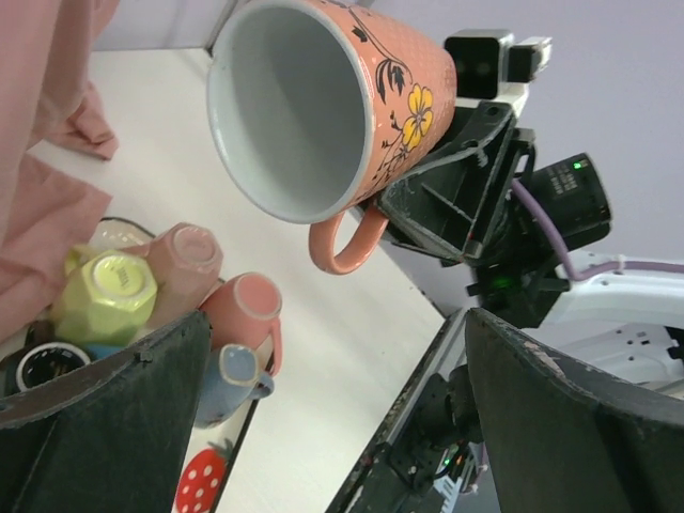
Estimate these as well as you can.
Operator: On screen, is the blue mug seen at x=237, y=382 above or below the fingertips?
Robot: below
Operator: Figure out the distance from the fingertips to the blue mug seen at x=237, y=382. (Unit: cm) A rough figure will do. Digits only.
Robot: 31
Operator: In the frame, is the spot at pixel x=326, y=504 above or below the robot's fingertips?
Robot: below
